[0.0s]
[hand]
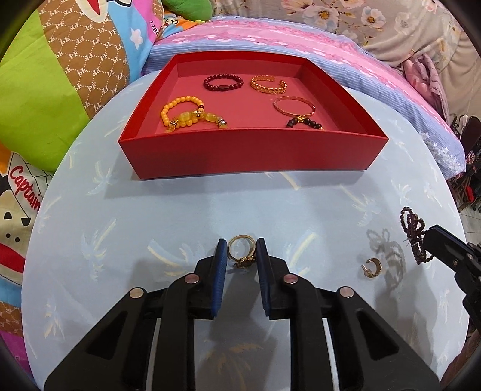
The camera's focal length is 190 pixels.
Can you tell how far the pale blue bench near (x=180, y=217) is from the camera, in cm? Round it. 14
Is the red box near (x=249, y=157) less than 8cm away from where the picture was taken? nope
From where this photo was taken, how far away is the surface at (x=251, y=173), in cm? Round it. 16
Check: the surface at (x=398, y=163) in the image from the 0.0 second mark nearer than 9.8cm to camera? nope
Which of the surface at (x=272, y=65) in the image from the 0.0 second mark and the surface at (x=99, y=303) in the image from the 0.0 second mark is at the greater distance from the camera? surface at (x=272, y=65) in the image from the 0.0 second mark
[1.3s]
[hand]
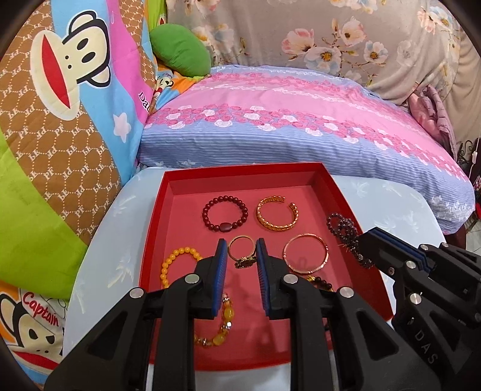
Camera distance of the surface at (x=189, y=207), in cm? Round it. 27
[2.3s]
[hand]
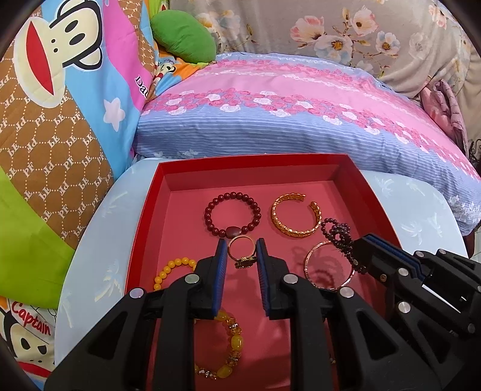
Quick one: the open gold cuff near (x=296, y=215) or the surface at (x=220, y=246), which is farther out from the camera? open gold cuff near (x=296, y=215)
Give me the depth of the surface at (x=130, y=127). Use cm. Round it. 29
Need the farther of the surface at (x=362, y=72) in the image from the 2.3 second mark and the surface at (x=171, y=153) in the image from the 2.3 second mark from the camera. surface at (x=362, y=72) in the image from the 2.3 second mark
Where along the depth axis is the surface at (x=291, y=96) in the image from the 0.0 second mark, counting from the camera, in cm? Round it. 25
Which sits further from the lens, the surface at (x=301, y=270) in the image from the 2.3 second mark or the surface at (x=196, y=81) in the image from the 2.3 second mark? surface at (x=196, y=81) in the image from the 2.3 second mark
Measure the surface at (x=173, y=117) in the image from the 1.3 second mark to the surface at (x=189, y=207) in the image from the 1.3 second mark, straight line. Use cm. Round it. 27
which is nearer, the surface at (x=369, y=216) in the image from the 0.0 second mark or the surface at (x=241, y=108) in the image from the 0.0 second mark surface at (x=369, y=216) in the image from the 0.0 second mark
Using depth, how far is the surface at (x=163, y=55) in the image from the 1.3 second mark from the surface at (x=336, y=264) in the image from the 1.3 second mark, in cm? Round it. 82
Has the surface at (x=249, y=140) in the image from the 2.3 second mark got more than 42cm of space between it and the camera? nope
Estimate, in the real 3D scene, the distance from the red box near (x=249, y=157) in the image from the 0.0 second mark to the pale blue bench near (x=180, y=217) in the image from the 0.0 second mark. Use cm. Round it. 7
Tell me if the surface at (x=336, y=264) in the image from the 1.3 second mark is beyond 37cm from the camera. nope
